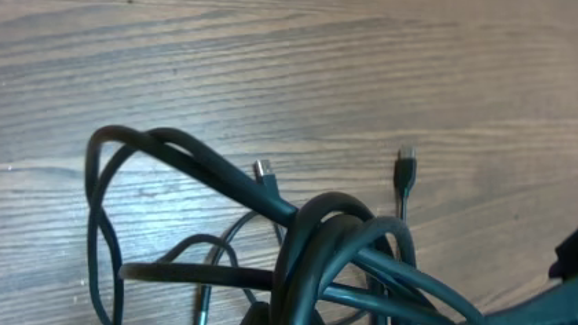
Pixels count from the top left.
Q: What is the direct line distance between the surface at (209, 10) and the surface at (458, 237)?
A: 3.2 centimetres B: 6.7 centimetres C: 30.1 centimetres D: 14.2 centimetres
A: C: 30.1 centimetres
Q: Give an estimate of the distance between the surface at (201, 121) and the surface at (10, 324).
A: 18.2 centimetres B: 39.5 centimetres
A: A: 18.2 centimetres
Q: I need to know: is the surface at (209, 10) over 30 centimetres from the camera?
A: Yes B: No
A: A: Yes
Q: What distance separates the surface at (135, 66) from the camera?
A: 34.0 centimetres B: 61.6 centimetres
A: A: 34.0 centimetres
Q: Need depth of the surface at (10, 324) from the camera.
A: 11.7 centimetres B: 26.5 centimetres C: 17.6 centimetres D: 7.8 centimetres
A: B: 26.5 centimetres
